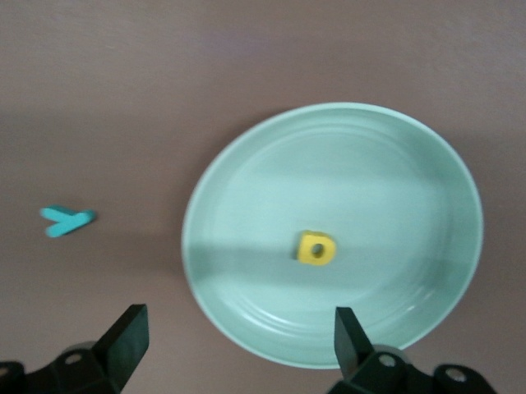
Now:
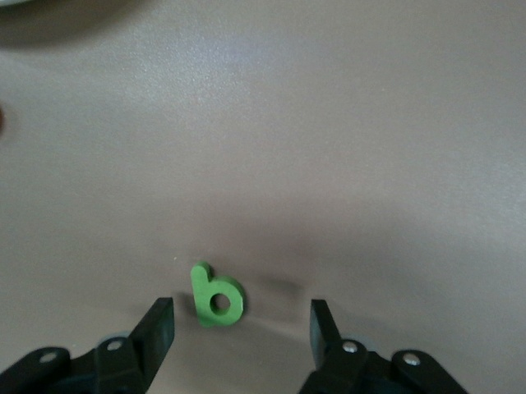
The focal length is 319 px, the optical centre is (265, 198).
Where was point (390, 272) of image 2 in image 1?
[8, 105]
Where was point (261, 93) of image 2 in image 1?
out of view
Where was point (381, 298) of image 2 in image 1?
[15, 127]
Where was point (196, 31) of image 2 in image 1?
out of view
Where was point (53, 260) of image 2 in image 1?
out of view
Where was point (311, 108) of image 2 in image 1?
out of view
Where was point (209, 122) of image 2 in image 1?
out of view
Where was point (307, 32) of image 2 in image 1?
out of view
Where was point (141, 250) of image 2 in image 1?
out of view
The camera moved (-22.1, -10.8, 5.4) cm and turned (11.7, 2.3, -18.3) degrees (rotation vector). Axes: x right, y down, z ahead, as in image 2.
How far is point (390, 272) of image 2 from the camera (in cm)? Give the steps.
Match in image 1: (8, 105)
Lens distortion: small
Without the rotation = (8, 105) rotated by (-11.7, -2.3, 18.3) degrees = (35, 95)
Parallax in x = 35 - 390 = -355 px
Pixels from centre = 35 - 265 = -230 px
Depth = (focal length * move right - pixels from centre * move ahead) / parallax = (319 * (-22.1) - (-230) * 5.4) / (-355) = (-7049.9 - (-1242)) / (-355) = -5807.9 / (-355) = 16.4 cm
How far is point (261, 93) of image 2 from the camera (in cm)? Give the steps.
Match in image 1: out of view, so can't triangulate
Depth by eye: about 15.4 cm
